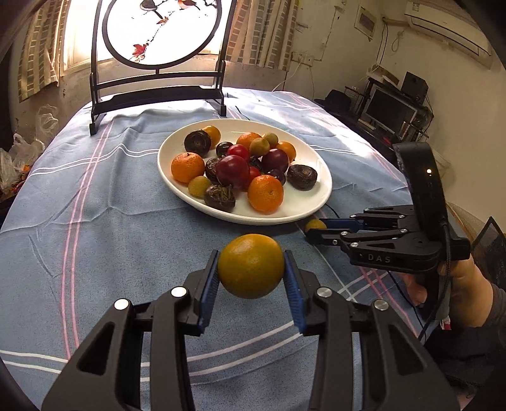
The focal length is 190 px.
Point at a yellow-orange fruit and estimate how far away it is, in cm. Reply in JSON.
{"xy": [251, 265], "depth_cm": 10.0}
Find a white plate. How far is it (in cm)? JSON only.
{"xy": [319, 202], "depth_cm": 22.9}
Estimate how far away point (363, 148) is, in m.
0.479
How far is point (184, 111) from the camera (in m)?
0.452
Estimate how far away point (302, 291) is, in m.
0.079
